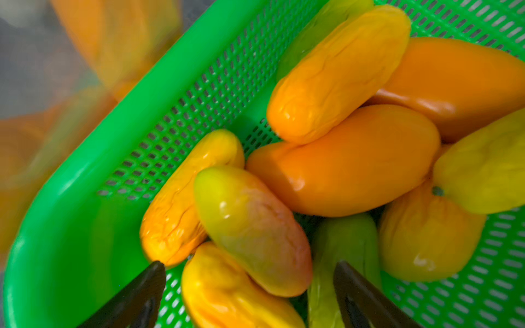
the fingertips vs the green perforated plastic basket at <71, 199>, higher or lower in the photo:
lower
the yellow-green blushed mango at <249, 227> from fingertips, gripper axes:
left: 3 millimetres; up: 11 millimetres; forward: 16 millimetres
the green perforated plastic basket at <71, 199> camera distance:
99 millimetres
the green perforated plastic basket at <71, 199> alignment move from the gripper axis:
left: 98 millimetres; up: 28 millimetres
